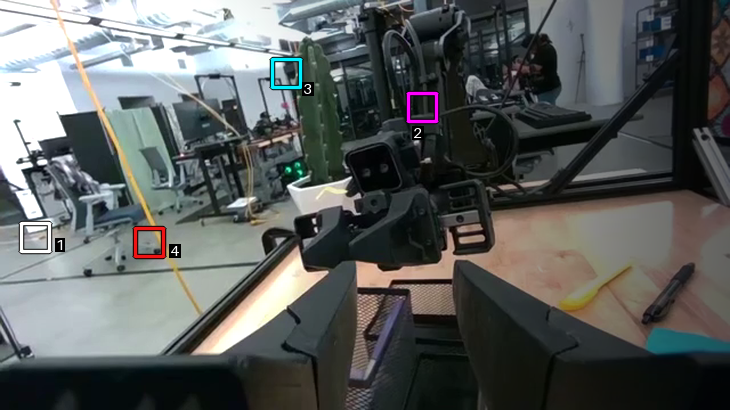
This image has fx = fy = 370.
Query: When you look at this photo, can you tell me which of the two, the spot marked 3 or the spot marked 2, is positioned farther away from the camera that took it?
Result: The spot marked 3.
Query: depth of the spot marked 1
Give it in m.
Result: 4.62 m.
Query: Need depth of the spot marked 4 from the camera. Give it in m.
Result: 3.98 m.
